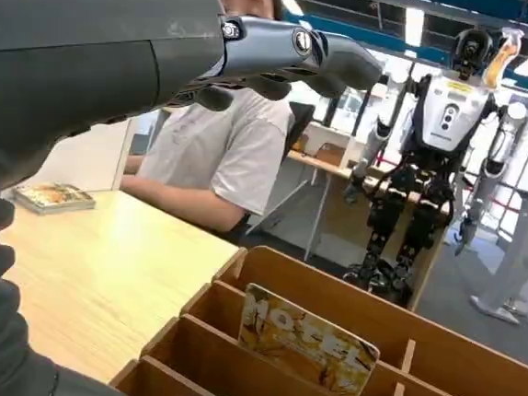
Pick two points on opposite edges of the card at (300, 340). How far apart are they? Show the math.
True size ≈ 4.6 cm
Opposite edges: (242, 309), (368, 378)
Size in pixels = √((368 − 242)² + (378 − 309)²) = 144 px
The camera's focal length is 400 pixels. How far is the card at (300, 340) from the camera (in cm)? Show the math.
Depth = focal length × true size / size in pixels = 400 × 4.6 / 144 = 12.8 cm
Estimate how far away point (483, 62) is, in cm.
182.2
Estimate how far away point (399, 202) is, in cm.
199.3
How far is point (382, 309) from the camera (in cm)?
17.2
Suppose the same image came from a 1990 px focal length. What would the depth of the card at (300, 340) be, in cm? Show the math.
Depth = focal length × true size / size in pixels = 1990 × 4.6 / 144 = 63.6 cm
